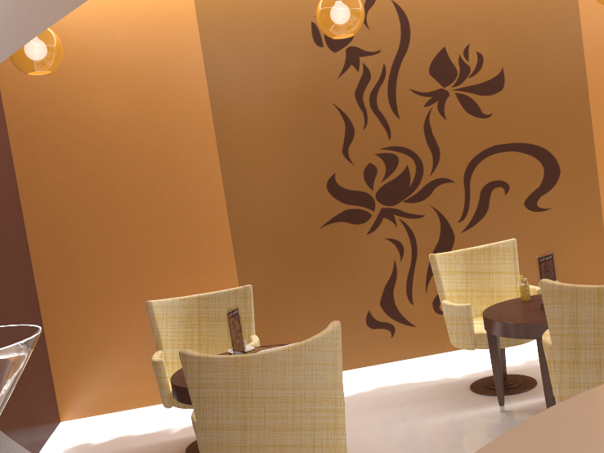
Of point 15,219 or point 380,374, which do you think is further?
point 380,374

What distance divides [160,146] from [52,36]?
155 centimetres

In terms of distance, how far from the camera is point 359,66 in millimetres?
5771

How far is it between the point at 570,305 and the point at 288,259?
108 inches

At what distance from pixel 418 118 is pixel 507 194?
3.19ft

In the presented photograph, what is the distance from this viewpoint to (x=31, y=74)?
4.31 m

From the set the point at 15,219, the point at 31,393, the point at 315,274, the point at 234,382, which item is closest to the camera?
the point at 234,382

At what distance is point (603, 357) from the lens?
3.36 meters

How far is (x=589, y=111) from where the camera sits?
5.99 metres

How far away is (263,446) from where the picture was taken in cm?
306

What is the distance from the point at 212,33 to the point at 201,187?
1.19 metres

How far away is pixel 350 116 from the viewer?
578cm

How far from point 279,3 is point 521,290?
9.40ft

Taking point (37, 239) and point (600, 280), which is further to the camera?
point (600, 280)

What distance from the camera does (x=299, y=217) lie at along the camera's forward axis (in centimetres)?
577

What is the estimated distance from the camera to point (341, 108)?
5771mm

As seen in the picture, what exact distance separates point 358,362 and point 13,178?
3010 mm

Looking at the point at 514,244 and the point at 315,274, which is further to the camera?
the point at 315,274

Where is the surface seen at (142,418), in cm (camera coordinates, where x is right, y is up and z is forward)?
(-126, -152, 576)

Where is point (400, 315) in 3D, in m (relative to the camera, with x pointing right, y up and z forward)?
(0.81, -0.73, 5.90)

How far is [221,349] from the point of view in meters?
5.13

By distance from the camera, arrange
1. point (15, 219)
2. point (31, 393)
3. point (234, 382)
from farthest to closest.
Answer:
point (15, 219) → point (31, 393) → point (234, 382)

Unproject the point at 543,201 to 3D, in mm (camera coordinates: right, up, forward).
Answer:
(2017, 208, 5982)
